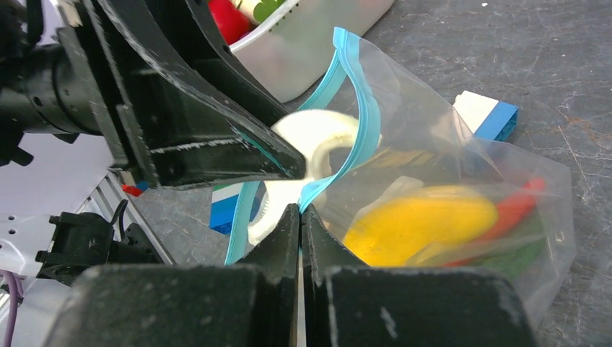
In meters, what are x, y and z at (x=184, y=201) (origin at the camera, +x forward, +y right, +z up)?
(0.533, -0.206, -0.046)

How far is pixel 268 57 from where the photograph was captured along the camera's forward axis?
0.420m

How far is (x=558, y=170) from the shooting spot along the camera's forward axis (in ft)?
0.962

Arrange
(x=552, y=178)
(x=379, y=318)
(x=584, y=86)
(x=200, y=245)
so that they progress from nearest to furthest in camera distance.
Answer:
(x=379, y=318)
(x=552, y=178)
(x=584, y=86)
(x=200, y=245)

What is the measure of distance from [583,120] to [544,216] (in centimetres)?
11.5

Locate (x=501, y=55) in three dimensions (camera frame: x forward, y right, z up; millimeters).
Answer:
(378, 241, 146)

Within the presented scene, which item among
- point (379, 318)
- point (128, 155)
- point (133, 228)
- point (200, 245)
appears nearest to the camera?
point (379, 318)

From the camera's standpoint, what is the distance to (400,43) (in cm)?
46.4

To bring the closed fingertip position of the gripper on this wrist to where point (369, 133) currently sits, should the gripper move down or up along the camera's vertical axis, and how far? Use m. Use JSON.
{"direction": "up", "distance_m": 0.036}

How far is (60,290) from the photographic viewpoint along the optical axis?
1.924ft

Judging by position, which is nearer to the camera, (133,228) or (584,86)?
(584,86)

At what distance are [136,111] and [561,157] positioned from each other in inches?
14.27

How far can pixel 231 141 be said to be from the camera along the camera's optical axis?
162mm

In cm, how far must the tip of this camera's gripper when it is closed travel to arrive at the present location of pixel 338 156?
3.8

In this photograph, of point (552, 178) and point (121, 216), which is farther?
point (121, 216)

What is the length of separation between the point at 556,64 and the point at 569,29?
0.169 feet

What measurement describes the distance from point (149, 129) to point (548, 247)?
1.053 feet

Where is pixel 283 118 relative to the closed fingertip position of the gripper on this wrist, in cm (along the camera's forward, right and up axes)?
(2.0, -1.0, 4.7)

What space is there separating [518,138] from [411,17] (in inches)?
10.32

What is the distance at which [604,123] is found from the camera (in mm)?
295

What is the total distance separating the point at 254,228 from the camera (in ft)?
0.622

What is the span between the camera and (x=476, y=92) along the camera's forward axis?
14.62 inches

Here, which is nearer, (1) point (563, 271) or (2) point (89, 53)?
(2) point (89, 53)

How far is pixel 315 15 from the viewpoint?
1.357ft

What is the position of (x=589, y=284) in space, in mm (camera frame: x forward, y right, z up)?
(250, 230, -88)

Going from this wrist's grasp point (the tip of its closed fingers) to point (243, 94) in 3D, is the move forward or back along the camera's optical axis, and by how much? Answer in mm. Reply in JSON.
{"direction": "forward", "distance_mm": 32}

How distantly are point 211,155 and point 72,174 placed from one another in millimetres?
661
